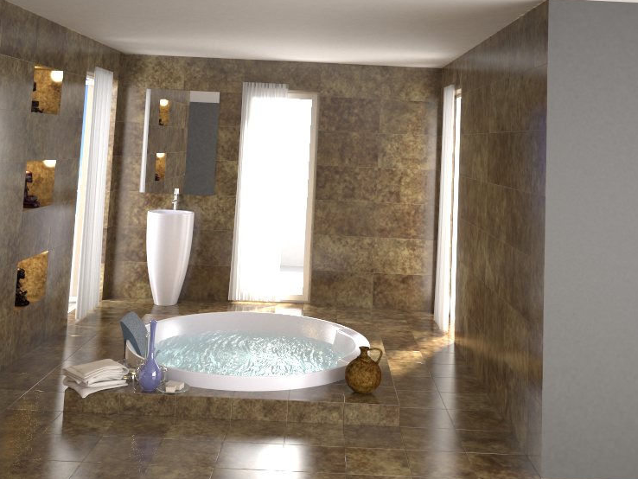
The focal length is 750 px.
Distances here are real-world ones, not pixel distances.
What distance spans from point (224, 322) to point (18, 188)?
2.05m

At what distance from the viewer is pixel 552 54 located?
391cm

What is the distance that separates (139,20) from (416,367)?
3.33 meters

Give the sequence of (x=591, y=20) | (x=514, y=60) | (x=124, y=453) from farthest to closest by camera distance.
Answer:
(x=514, y=60) → (x=124, y=453) → (x=591, y=20)

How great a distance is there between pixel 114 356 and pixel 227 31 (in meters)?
2.50

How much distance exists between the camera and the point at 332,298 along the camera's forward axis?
7.97 meters

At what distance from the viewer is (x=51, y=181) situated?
238 inches

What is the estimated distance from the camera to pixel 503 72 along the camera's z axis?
4923mm

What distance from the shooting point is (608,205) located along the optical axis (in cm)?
401

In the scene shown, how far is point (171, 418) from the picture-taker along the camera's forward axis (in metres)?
4.77

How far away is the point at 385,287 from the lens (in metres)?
7.96

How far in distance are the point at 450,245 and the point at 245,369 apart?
2.99 m

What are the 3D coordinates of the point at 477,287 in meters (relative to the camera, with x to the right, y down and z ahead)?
(1.19, 0.34, 5.79)

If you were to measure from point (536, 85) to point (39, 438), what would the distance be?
3347mm

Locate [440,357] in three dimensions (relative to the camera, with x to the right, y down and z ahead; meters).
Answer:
(0.97, 0.91, 6.31)

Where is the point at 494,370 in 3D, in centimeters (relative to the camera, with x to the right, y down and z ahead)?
(116, 83, 523)

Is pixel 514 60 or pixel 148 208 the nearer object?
pixel 514 60

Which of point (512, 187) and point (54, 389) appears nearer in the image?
point (512, 187)

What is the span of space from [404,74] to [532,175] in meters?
3.70

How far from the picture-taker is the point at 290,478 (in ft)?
13.3

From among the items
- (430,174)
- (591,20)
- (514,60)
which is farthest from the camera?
(430,174)

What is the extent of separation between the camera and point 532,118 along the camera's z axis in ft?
13.9

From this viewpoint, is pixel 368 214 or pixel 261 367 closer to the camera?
pixel 261 367
